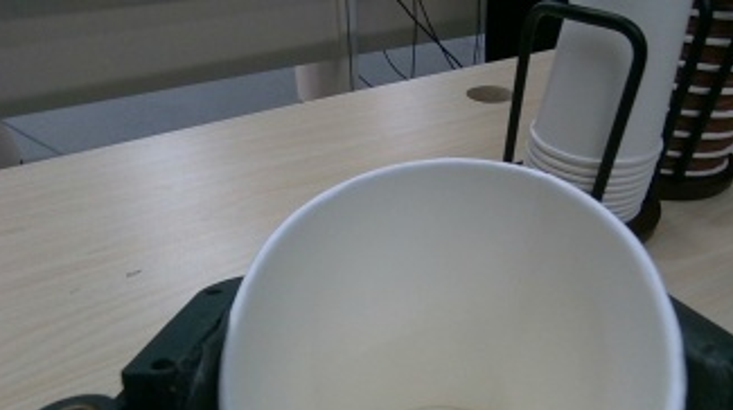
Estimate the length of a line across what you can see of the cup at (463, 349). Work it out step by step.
True size ≈ 6.7 cm
Edges: (226, 349), (682, 349)
Apparent size = 682 − 226 = 456 px
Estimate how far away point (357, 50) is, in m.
1.67
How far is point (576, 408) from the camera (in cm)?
9.6
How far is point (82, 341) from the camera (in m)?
0.25
